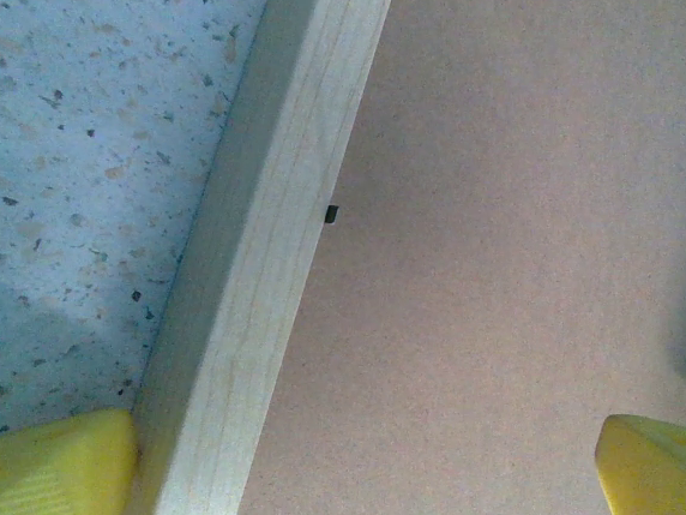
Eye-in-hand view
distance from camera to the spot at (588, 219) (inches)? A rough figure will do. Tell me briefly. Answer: Somewhere near 9 inches.
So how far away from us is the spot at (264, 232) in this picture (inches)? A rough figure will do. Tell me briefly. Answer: Somewhere near 4 inches.
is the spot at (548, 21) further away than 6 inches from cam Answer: Yes
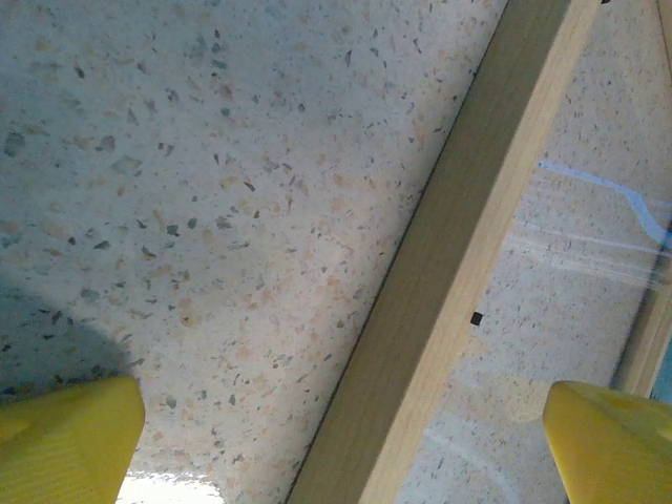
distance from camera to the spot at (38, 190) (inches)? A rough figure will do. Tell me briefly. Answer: Somewhere near 3 inches.
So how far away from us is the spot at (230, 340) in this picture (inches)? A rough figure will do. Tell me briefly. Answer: Somewhere near 4 inches.
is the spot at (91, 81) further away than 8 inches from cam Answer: No
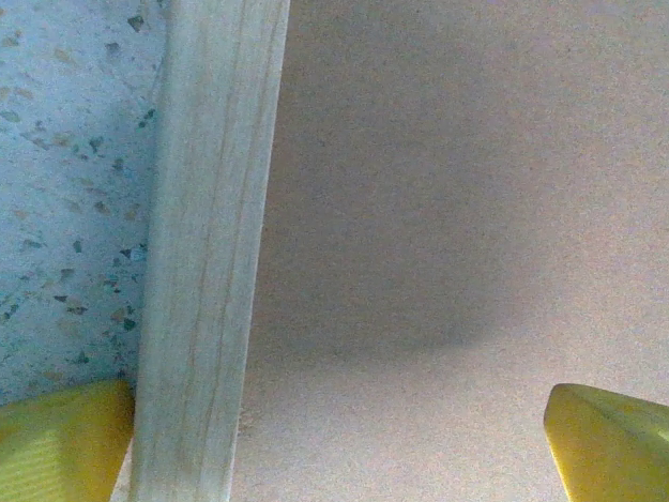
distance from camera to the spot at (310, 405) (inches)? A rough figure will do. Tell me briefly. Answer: Somewhere near 5 inches.
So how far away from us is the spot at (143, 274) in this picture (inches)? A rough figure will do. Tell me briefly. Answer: Somewhere near 4 inches.
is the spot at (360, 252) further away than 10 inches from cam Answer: No
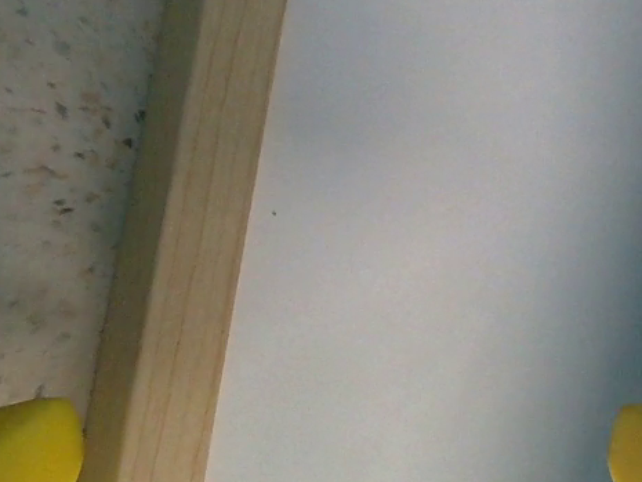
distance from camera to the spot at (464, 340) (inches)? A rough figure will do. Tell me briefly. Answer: Somewhere near 8 inches.
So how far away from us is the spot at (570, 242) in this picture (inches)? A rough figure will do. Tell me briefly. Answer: Somewhere near 9 inches.
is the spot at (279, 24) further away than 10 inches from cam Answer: No
